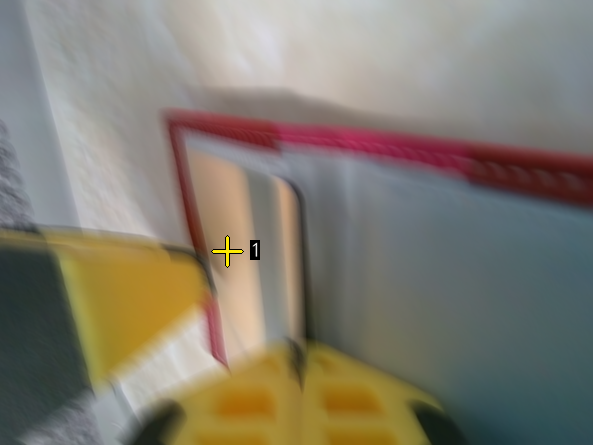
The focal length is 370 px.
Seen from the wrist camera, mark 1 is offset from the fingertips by 0.024 m to the left.
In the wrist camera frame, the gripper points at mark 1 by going up.
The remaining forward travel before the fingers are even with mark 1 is 0.038 m.
